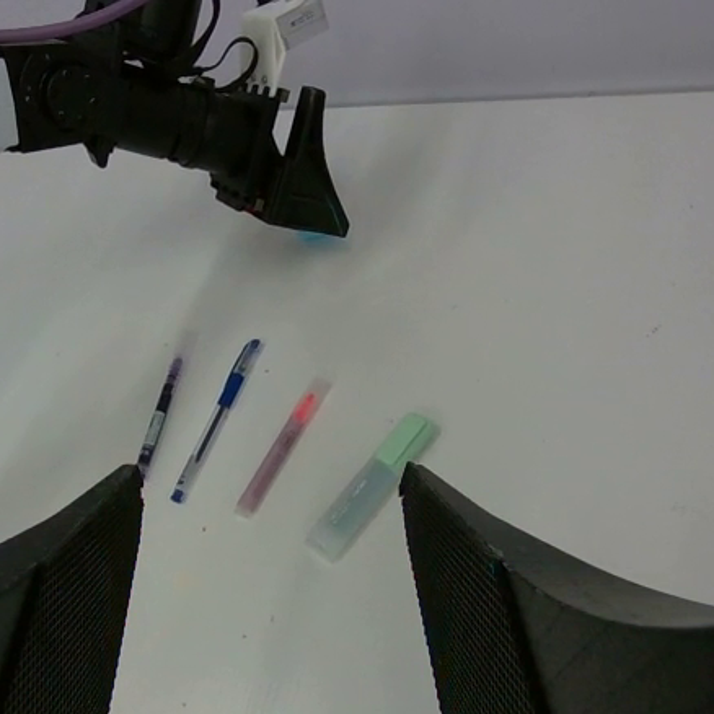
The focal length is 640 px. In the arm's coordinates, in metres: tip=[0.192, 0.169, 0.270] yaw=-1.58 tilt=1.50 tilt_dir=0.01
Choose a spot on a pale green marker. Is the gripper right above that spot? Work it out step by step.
Pale green marker: at (369, 489)
Spot straight below the gripper: (399, 699)
Gap right in the picture ≈ -0.005 m
Gap up in the picture ≈ 0.130 m
Picture right, in the arm's axes = (cos(yaw), sin(yaw)) = (cos(-1.58), sin(-1.58)) = (-0.009, -1.000)
Picture up, in the arm's axes = (-sin(yaw), cos(yaw)) = (1.000, -0.009)
Move = gap right × picture right + gap up × picture up = -0.005 × (-0.009, -1.000) + 0.130 × (1.000, -0.009) = (0.130, 0.004) m
Goal = tip + move = (0.192, 0.169) + (0.130, 0.004) = (0.322, 0.173) m
Length of the move = √(0.130² + 0.004²) = 0.130 m
Lined up (within 0.02 m)? 0.130 ≥ 0.02, so no
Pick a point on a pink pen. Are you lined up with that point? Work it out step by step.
Pink pen: at (318, 390)
Spot straight below the gripper: (399, 699)
Gap right in the picture ≈ -0.036 m
Gap up in the picture ≈ 0.219 m
Picture right, in the arm's axes = (cos(yaw), sin(yaw)) = (cos(-1.58), sin(-1.58)) = (-0.009, -1.000)
Picture up, in the arm's axes = (-sin(yaw), cos(yaw)) = (1.000, -0.009)
Move = gap right × picture right + gap up × picture up = -0.036 × (-0.009, -1.000) + 0.219 × (1.000, -0.009) = (0.219, 0.034) m
Goal = tip + move = (0.192, 0.169) + (0.219, 0.034) = (0.411, 0.203) m
Length of the move = √(0.219² + 0.034²) = 0.222 m
Lined up (within 0.02 m)? 0.222 ≥ 0.02, so no
